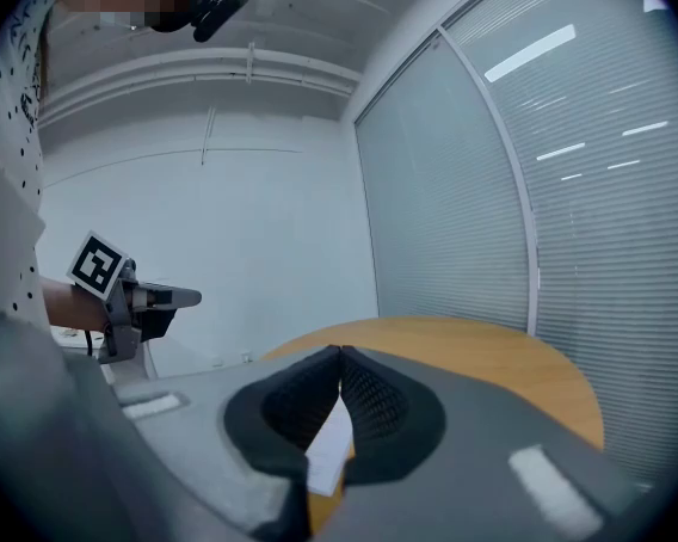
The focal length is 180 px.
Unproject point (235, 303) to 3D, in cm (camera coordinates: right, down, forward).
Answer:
(-83.0, 27.4, 133.8)

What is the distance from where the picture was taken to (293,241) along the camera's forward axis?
1509mm

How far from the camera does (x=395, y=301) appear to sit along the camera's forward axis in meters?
1.294

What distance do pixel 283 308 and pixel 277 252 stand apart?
0.475 metres

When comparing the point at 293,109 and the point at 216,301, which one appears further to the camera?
the point at 293,109

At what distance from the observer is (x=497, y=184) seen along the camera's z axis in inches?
22.35

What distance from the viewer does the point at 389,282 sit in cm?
133.4

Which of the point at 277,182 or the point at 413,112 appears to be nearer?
the point at 413,112

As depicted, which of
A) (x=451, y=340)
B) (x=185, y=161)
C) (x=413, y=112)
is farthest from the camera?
(x=185, y=161)

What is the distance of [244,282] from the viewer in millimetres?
1364

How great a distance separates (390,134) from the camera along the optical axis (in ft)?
3.517

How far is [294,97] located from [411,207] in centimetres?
187.6

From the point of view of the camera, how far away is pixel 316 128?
1.581 meters

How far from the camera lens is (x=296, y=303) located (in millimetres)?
1519

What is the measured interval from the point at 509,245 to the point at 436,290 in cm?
46.6

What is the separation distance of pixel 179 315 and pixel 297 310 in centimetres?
99.0

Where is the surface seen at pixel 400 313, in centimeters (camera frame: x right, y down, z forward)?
(44.5, 31.2, 126.2)

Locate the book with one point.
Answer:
(331, 448)
